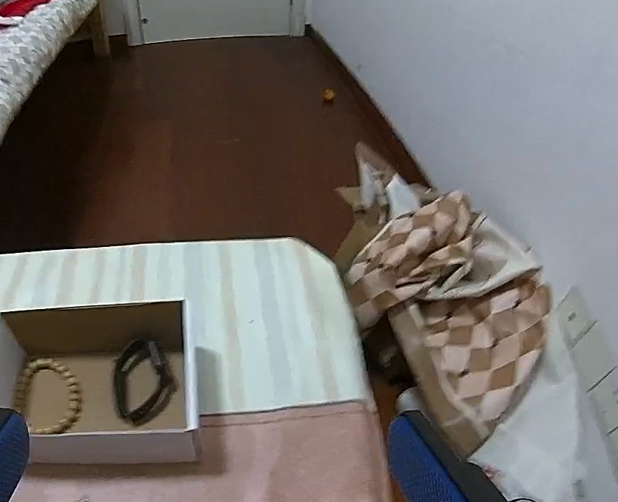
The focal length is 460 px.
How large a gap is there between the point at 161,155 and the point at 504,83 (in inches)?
41.48

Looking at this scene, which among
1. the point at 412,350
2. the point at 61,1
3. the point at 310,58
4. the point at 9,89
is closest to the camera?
the point at 412,350

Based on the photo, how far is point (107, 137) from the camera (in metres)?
1.48

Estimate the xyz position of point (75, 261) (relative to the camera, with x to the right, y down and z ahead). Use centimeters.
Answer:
(-26.7, 0.9, 47.6)

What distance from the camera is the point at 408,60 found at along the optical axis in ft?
4.37

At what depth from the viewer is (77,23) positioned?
52.55 inches

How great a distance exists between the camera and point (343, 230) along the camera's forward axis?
1260 mm

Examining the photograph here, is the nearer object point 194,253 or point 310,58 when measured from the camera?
point 194,253

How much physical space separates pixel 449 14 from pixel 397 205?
54.8 centimetres

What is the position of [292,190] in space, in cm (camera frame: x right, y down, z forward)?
(-4.6, -18.0, 135.5)

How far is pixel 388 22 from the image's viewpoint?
55.11 inches

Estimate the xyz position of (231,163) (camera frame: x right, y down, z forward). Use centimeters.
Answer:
(-24.0, -28.1, 142.0)

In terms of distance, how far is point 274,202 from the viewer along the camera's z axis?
1.31 metres

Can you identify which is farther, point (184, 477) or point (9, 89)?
point (9, 89)

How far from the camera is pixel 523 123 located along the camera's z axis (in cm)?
85.8

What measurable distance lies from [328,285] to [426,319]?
399 millimetres

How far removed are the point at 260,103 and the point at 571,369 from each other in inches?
56.37

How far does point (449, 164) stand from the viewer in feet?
3.93

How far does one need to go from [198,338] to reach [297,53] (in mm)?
2042

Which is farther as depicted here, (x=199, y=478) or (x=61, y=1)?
(x=61, y=1)

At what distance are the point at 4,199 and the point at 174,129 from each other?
642 mm

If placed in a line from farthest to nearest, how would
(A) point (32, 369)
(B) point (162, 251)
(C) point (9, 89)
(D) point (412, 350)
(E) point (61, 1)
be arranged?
(E) point (61, 1), (C) point (9, 89), (D) point (412, 350), (B) point (162, 251), (A) point (32, 369)

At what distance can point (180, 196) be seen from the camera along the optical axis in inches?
50.42
